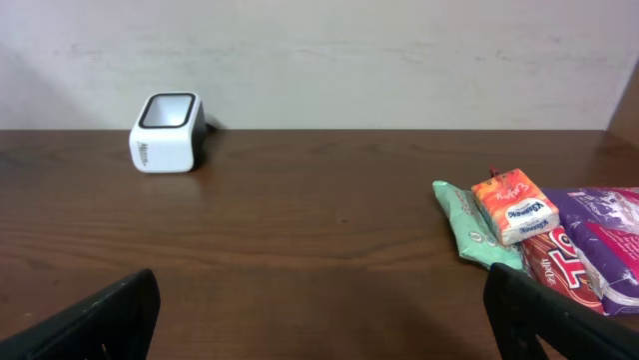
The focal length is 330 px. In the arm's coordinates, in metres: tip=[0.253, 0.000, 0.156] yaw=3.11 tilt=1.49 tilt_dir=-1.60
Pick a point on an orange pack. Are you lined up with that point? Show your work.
Orange pack: at (520, 211)
Where the gripper would land if it went straight down: below the image
Error right in the image ~ 0.191 m
Error up in the image ~ 0.188 m
Image right, in the arm's axes = (cos(yaw), sin(yaw)) = (cos(3.11), sin(3.11)) = (-1.000, 0.032)
Image up, in the arm's axes = (-sin(yaw), cos(yaw)) = (-0.032, -1.000)
Move = error right * image right + error up * image up = 0.191 * (-1.000, 0.032) + 0.188 * (-0.032, -1.000) = (-0.197, -0.182) m
New position = tip + move = (0.253, 0.000) + (-0.197, -0.182) = (0.056, -0.182) m
Distance to move = sqrt((-0.197)**2 + (-0.182)**2) = 0.268 m
Lined up (within 0.02 m)? 0.268 >= 0.02, so no
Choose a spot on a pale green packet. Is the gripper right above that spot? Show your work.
Pale green packet: at (480, 248)
Where the gripper would land if it went straight down: below the image
Error right in the image ~ 0.154 m
Error up in the image ~ 0.173 m
Image right, in the arm's axes = (cos(yaw), sin(yaw)) = (cos(3.11), sin(3.11)) = (-1.000, 0.032)
Image up, in the arm's axes = (-sin(yaw), cos(yaw)) = (-0.032, -1.000)
Move = error right * image right + error up * image up = 0.154 * (-1.000, 0.032) + 0.173 * (-0.032, -1.000) = (-0.160, -0.168) m
New position = tip + move = (0.253, 0.000) + (-0.160, -0.168) = (0.093, -0.168) m
Distance to move = sqrt((-0.160)**2 + (-0.168)**2) = 0.232 m
Lined up (within 0.02 m)? 0.232 >= 0.02, so no
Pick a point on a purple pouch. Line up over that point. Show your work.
Purple pouch: at (597, 209)
Where the gripper would land if it went straight down: below the image
Error right in the image ~ 0.274 m
Error up in the image ~ 0.198 m
Image right, in the arm's axes = (cos(yaw), sin(yaw)) = (cos(3.11), sin(3.11)) = (-1.000, 0.032)
Image up, in the arm's axes = (-sin(yaw), cos(yaw)) = (-0.032, -1.000)
Move = error right * image right + error up * image up = 0.274 * (-1.000, 0.032) + 0.198 * (-0.032, -1.000) = (-0.280, -0.189) m
New position = tip + move = (0.253, 0.000) + (-0.280, -0.189) = (-0.027, -0.189) m
Distance to move = sqrt((-0.280)**2 + (-0.189)**2) = 0.338 m
Lined up to begin with (within 0.02 m)? 0.338 >= 0.02, so no
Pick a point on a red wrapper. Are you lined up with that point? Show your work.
Red wrapper: at (557, 269)
Where the gripper would land if it went straight down: below the image
Error right in the image ~ 0.206 m
Error up in the image ~ 0.140 m
Image right, in the arm's axes = (cos(yaw), sin(yaw)) = (cos(3.11), sin(3.11)) = (-1.000, 0.032)
Image up, in the arm's axes = (-sin(yaw), cos(yaw)) = (-0.032, -1.000)
Move = error right * image right + error up * image up = 0.206 * (-1.000, 0.032) + 0.140 * (-0.032, -1.000) = (-0.210, -0.133) m
New position = tip + move = (0.253, 0.000) + (-0.210, -0.133) = (0.043, -0.133) m
Distance to move = sqrt((-0.210)**2 + (-0.133)**2) = 0.249 m
Lined up (within 0.02 m)? 0.249 >= 0.02, so no
